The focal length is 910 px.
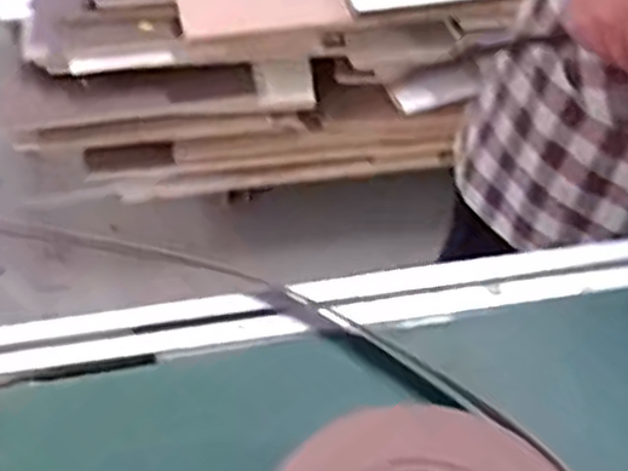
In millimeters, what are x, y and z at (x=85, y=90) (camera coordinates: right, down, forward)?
(-411, -260, 1613)

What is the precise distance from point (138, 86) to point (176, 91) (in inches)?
2.64

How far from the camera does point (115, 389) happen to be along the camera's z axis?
2.052 feet

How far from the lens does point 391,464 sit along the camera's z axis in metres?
0.573

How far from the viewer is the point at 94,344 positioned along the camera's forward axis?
0.648 metres

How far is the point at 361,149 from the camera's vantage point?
5.817ft

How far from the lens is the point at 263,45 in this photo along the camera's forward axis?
5.239ft

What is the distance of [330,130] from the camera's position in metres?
1.717

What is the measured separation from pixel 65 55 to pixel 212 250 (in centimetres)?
69.2

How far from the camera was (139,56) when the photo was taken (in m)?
1.564

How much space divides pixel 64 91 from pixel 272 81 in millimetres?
373

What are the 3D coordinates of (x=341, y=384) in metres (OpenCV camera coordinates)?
(0.019, 0.105, 0.638)

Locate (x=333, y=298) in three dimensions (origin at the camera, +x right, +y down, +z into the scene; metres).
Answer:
(0.014, 0.048, 0.694)

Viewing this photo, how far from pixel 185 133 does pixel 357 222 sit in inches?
19.51

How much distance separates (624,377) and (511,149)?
18.29 inches

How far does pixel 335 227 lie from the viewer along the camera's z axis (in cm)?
203.3

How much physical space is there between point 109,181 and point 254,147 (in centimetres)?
28.2

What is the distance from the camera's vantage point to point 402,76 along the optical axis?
5.478 ft
